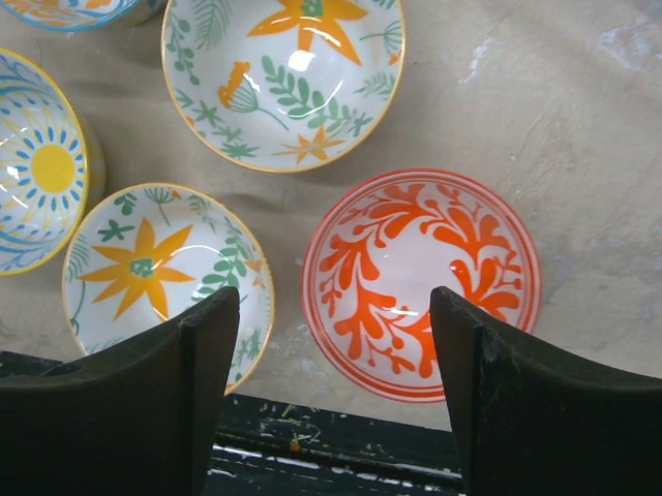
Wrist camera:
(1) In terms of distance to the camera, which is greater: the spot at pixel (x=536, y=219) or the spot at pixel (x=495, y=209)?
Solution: The spot at pixel (x=536, y=219).
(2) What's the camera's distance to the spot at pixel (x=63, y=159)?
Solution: 25.9cm.
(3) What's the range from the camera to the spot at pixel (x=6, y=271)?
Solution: 22.3cm.
